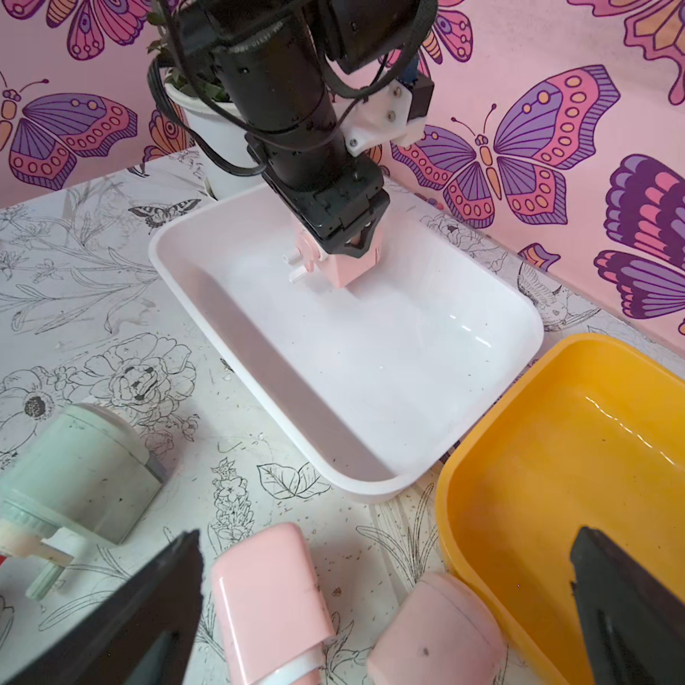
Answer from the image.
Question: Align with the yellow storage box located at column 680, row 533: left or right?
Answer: For the yellow storage box located at column 680, row 533, it's right.

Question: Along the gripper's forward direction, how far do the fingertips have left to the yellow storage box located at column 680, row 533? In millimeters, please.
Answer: 155 mm along the approach axis.

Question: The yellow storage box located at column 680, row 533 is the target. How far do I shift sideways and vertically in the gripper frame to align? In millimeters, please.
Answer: The sideways and vertical offset from the gripper's axis to the yellow storage box located at column 680, row 533 is 238 mm right and 189 mm down.

